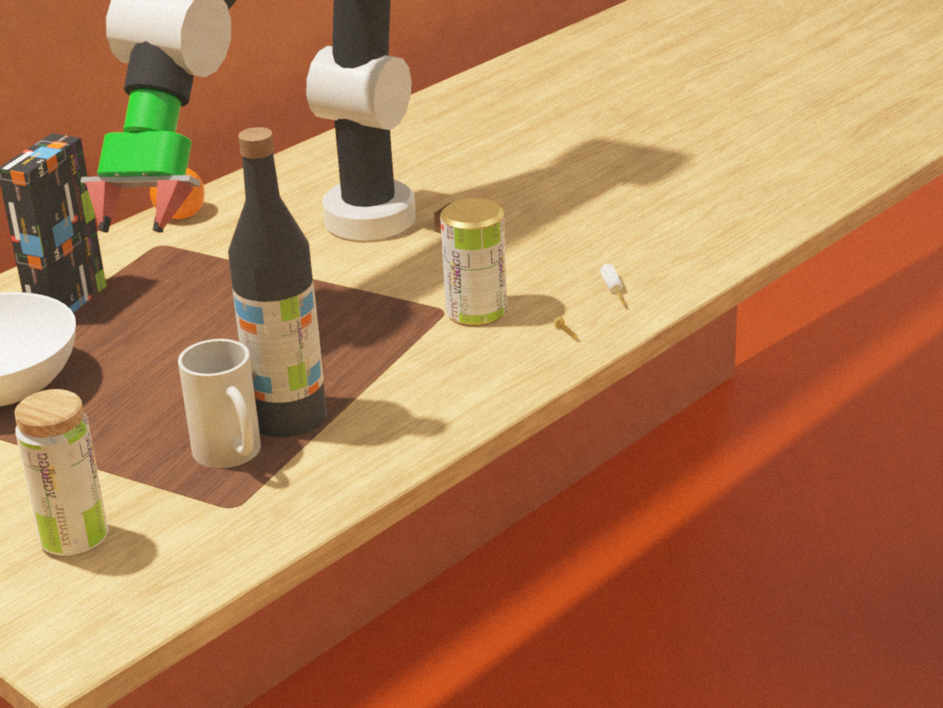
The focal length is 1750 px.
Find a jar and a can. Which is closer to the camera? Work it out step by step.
Jar: at (60, 473), depth ~ 149.2 cm
Can: at (474, 261), depth ~ 181.5 cm
Depths: 149.2 < 181.5
Closer: jar
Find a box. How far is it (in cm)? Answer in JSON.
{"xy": [53, 222], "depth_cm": 185.9}
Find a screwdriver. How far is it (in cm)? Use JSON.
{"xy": [612, 280], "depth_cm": 189.9}
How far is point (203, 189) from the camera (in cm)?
210.1
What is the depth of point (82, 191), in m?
1.895
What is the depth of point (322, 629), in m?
2.839
